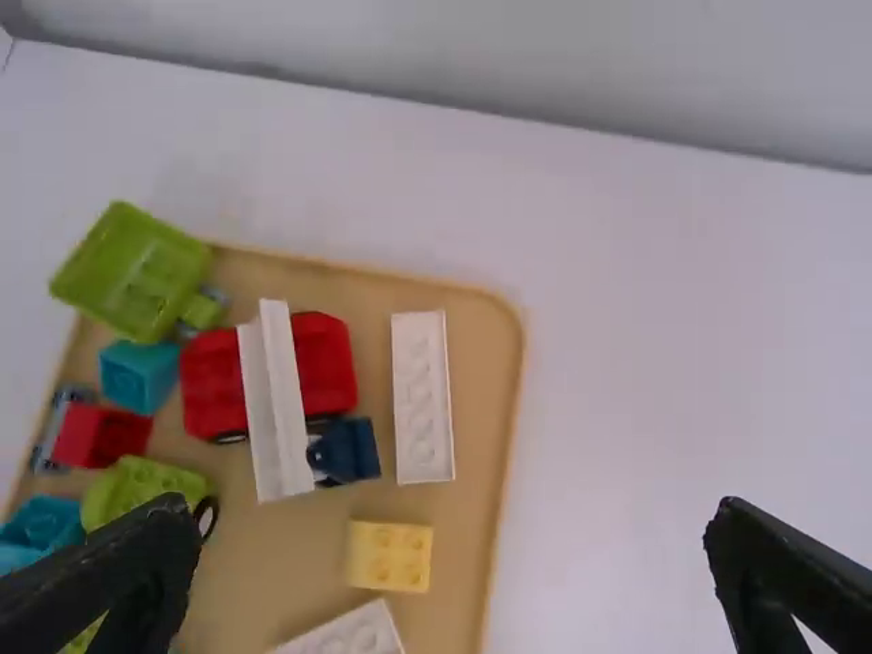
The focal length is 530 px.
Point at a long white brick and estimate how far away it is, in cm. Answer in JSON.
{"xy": [423, 395], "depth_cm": 30.2}
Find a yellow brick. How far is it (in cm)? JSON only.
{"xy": [391, 555], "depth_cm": 27.2}
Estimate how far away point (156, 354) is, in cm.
29.6
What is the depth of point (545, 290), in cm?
33.0
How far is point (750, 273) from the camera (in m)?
0.333
